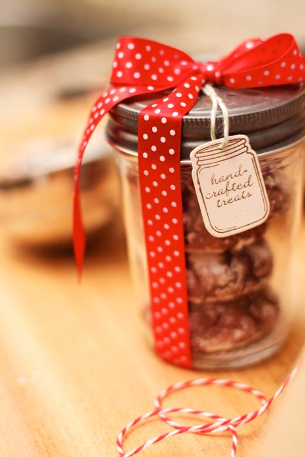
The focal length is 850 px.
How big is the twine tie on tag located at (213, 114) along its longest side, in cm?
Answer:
Approx. 2.8 centimetres
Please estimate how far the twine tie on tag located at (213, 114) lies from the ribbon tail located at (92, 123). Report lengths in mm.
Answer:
Approx. 62 millimetres
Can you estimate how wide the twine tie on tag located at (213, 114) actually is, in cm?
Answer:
Approx. 0.7 centimetres
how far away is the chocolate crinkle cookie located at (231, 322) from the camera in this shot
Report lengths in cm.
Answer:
Approx. 40.4 centimetres
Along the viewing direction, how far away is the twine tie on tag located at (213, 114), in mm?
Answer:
Approx. 359 millimetres
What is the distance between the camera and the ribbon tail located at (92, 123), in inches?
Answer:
Approx. 15.4 inches
